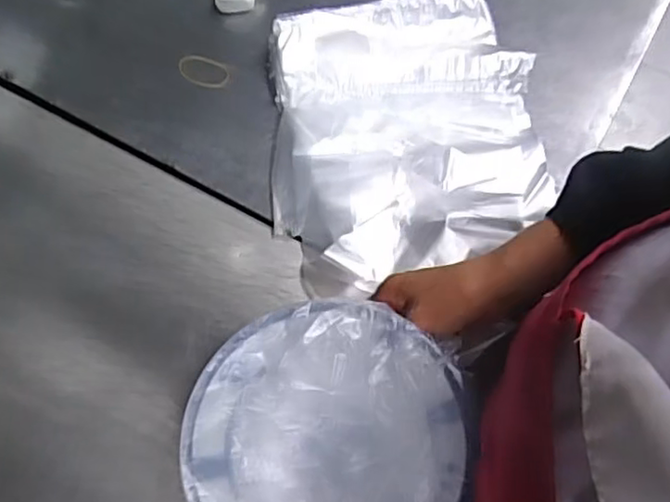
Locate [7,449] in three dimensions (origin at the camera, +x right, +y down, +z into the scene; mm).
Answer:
(-281, 171, 523)

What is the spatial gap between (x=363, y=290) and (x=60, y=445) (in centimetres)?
28.8

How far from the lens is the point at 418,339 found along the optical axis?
45.6 centimetres

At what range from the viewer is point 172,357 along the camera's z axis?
538 mm

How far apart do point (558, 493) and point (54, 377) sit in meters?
0.444

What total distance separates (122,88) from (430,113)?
0.295m

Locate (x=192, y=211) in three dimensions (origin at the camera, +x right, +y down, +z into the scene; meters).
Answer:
(-0.132, -0.036, 0.580)

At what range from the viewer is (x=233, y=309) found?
551 mm

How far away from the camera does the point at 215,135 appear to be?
1.978 feet

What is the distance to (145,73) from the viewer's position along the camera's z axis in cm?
61.9

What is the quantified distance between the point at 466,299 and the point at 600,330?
8.23 inches

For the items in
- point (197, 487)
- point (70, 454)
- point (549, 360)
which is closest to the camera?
point (549, 360)

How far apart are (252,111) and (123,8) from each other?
18.1 centimetres

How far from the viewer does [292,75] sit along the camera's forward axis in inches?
23.56

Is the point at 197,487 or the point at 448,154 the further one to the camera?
the point at 448,154

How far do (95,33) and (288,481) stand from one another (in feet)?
1.534

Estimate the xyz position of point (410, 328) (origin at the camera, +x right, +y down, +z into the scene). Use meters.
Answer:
(0.055, 0.057, 0.458)

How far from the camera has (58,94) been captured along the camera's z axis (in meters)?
0.613

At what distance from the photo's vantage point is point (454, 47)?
598 millimetres

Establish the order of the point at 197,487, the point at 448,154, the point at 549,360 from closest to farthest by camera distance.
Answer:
the point at 549,360
the point at 197,487
the point at 448,154

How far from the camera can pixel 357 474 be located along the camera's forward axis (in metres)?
0.438

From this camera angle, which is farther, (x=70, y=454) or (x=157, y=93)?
(x=157, y=93)
